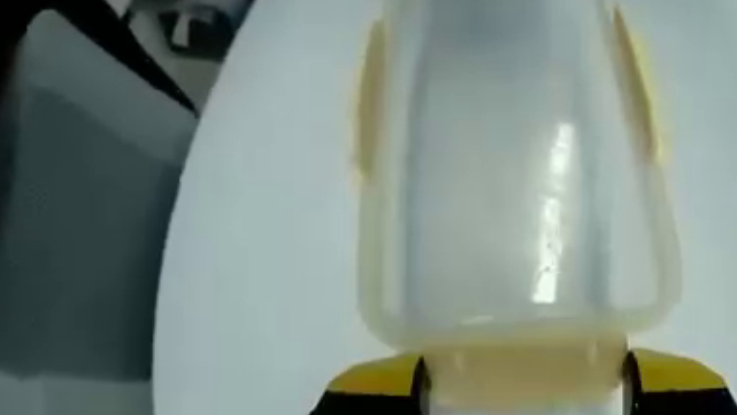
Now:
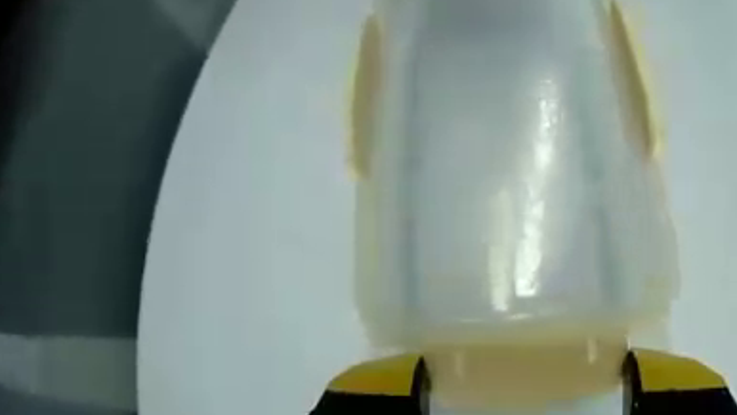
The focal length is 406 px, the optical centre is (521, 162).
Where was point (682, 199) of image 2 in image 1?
out of view
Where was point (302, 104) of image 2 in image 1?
[277, 361]
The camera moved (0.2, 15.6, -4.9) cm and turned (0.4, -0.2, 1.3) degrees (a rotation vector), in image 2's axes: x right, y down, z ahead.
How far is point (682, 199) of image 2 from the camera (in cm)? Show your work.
Match in image 1: out of view, so can't triangulate
Depth: about 22.2 cm
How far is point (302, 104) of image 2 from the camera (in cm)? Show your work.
Match in image 1: (277, 361)
Lens distortion: too large to triangulate
Depth: about 23.0 cm
